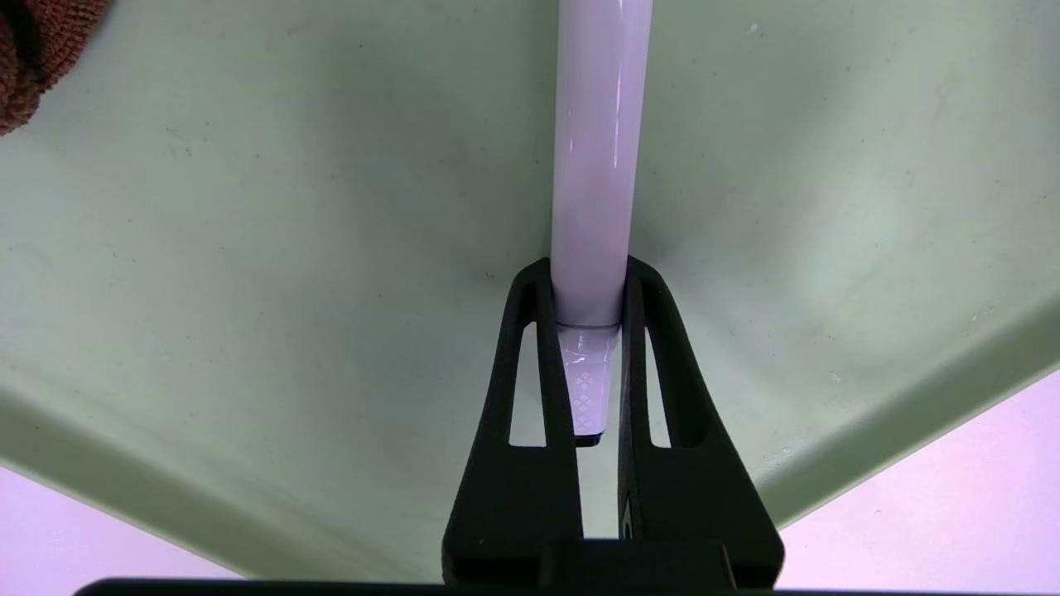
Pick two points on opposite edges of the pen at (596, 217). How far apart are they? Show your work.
True span ≈ 1.5 cm
Endpoints: (553, 215), (630, 220)
Apparent span = √((630 − 553)² + (220 − 215)²) = 77 px
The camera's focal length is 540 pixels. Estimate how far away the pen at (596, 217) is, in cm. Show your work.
Depth = focal length × true span / apparent span = 540 × 1.5 / 77 = 10.5 cm
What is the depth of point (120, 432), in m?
0.133
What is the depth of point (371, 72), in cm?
9.7
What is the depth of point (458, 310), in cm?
12.2
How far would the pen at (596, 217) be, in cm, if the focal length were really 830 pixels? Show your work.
Depth = focal length × true span / apparent span = 830 × 1.5 / 77 = 16.2 cm
